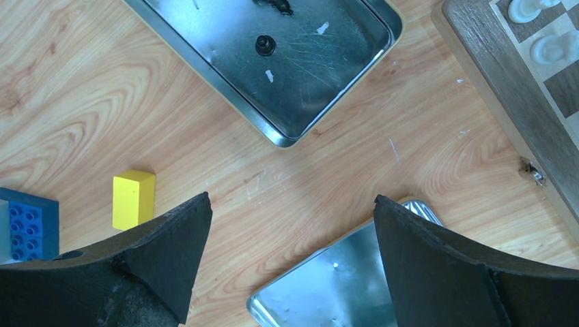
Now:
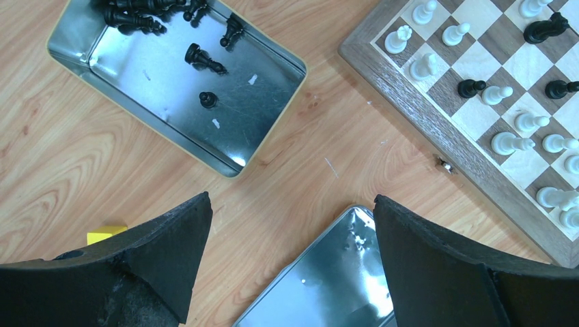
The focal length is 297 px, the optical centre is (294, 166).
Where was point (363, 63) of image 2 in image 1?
[472, 29]
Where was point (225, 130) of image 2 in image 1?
[279, 86]
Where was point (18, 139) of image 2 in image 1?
[44, 57]
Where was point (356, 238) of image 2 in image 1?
hidden
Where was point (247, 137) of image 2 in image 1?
[303, 98]
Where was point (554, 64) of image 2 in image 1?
out of view
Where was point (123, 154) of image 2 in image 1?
[159, 95]
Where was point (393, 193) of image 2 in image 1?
[458, 193]
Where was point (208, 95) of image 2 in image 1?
[267, 40]
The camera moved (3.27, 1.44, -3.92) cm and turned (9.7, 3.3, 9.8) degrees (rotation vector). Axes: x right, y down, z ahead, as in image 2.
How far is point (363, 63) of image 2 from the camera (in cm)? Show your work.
Same point in image 1: (472, 29)
Lens distortion: small
Without the rotation = (472, 29) rotated by (-9.7, -3.3, -9.8) degrees = (420, 65)
Disparity in x = 420 - 363 = 57 px
Pixels from centre = 420 - 294 = 126 px
Depth = (focal length · move right - pixels from centre · move ahead) / disparity = (297 · 3.27 - 126 · (-3.92)) / 57 = (971.19 - (-493.92)) / 57 = 1465.11 / 57 = 25.7 cm
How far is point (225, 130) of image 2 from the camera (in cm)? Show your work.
Same point in image 1: (279, 86)
Lens distortion: small
Without the rotation = (279, 86) rotated by (-9.7, -3.3, -9.8) degrees = (254, 143)
Disparity in x = 254 - 225 = 29 px
Pixels from centre = 254 - 294 = -40 px
Depth = (focal length · move right - pixels from centre · move ahead) / disparity = (297 · 3.27 - (-40) · (-3.92)) / 29 = (971.19 - 156.8) / 29 = 814.39 / 29 = 28.1 cm
